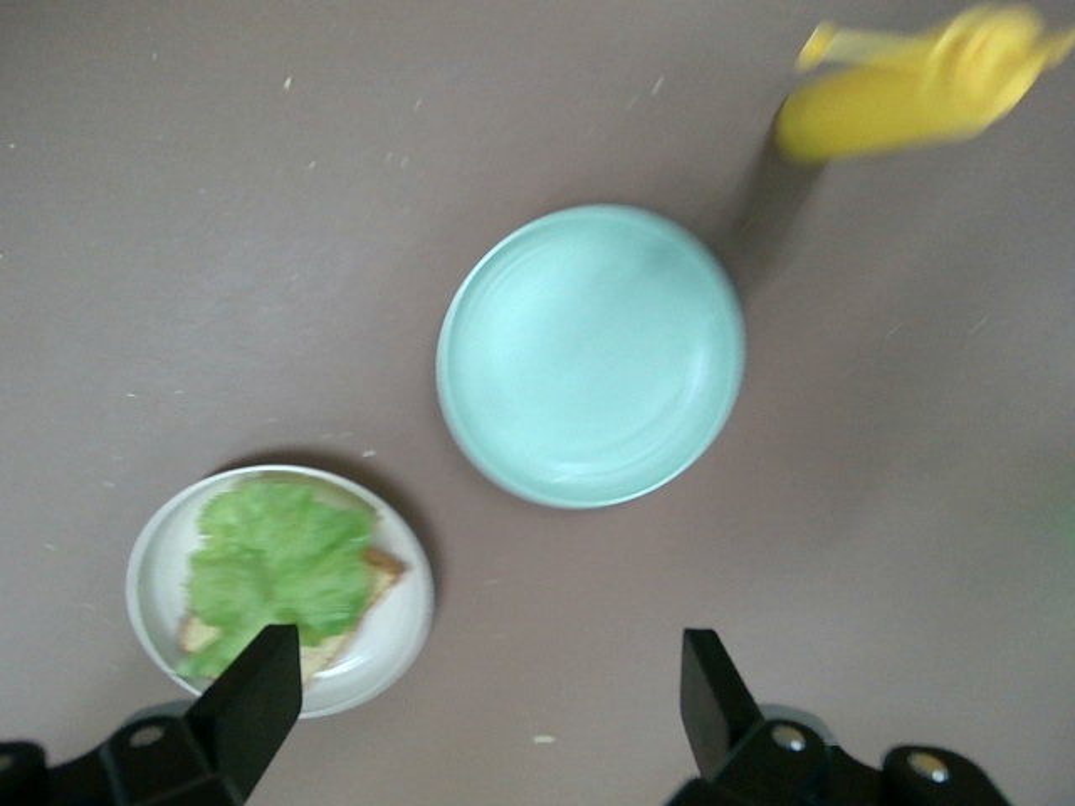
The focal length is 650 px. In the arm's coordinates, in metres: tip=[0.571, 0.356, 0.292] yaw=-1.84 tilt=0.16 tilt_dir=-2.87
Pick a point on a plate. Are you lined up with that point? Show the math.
Plate: pixel (592, 345)
Where the gripper would land: (485, 387)
Offset right in the image: about 0.073 m
Offset up in the image: about 0.026 m
Image right, in the arm's axes = (cos(yaw), sin(yaw)) = (cos(-1.84), sin(-1.84)) = (-0.266, -0.964)
Image up, in the arm's axes = (-sin(yaw), cos(yaw)) = (0.964, -0.266)
Move = offset right * image right + offset up * image up = 0.073 * (-0.266, -0.964) + 0.026 * (0.964, -0.266) = (0.006, -0.077) m
New position = tip + move = (0.571, 0.356) + (0.006, -0.077) = (0.577, 0.279) m
Distance to move = sqrt(0.006^2 + (-0.077)^2) = 0.077 m
Lined up (within 0.02 m)? 0.077 >= 0.02, so no
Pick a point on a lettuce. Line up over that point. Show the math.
Lettuce: pixel (281, 554)
Where the gripper would land: (485, 387)
Offset right in the image: about -0.143 m
Offset up in the image: about -0.112 m
Image right, in the arm's axes = (cos(yaw), sin(yaw)) = (cos(-1.84), sin(-1.84)) = (-0.266, -0.964)
Image up, in the arm's axes = (-sin(yaw), cos(yaw)) = (0.964, -0.266)
Move = offset right * image right + offset up * image up = -0.143 * (-0.266, -0.964) + (-0.112) * (0.964, -0.266) = (-0.070, 0.168) m
New position = tip + move = (0.571, 0.356) + (-0.070, 0.168) = (0.501, 0.524) m
Distance to move = sqrt((-0.070)^2 + 0.168^2) = 0.182 m
Lined up before the move (within 0.02 m)? 0.182 >= 0.02, so no
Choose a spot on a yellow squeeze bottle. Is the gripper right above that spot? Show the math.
Yellow squeeze bottle: pixel (928, 88)
Where the gripper would land: (485, 387)
Offset right in the image: about 0.205 m
Offset up in the image: about 0.163 m
Image right, in the arm's axes = (cos(yaw), sin(yaw)) = (cos(-1.84), sin(-1.84)) = (-0.266, -0.964)
Image up, in the arm's axes = (-sin(yaw), cos(yaw)) = (0.964, -0.266)
Move = offset right * image right + offset up * image up = 0.205 * (-0.266, -0.964) + 0.163 * (0.964, -0.266) = (0.103, -0.241) m
New position = tip + move = (0.571, 0.356) + (0.103, -0.241) = (0.674, 0.115) m
Distance to move = sqrt(0.103^2 + (-0.241)^2) = 0.262 m
Lined up (within 0.02 m)? 0.262 >= 0.02, so no
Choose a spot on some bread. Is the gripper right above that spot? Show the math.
Bread: pixel (195, 633)
Where the gripper would land: (485, 387)
Offset right in the image: about -0.208 m
Offset up in the image: about -0.171 m
Image right, in the arm's axes = (cos(yaw), sin(yaw)) = (cos(-1.84), sin(-1.84)) = (-0.266, -0.964)
Image up, in the arm's axes = (-sin(yaw), cos(yaw)) = (0.964, -0.266)
Move = offset right * image right + offset up * image up = -0.208 * (-0.266, -0.964) + (-0.171) * (0.964, -0.266) = (-0.110, 0.246) m
New position = tip + move = (0.571, 0.356) + (-0.110, 0.246) = (0.461, 0.602) m
Distance to move = sqrt((-0.110)^2 + 0.246^2) = 0.269 m
Lined up (within 0.02 m)? 0.269 >= 0.02, so no
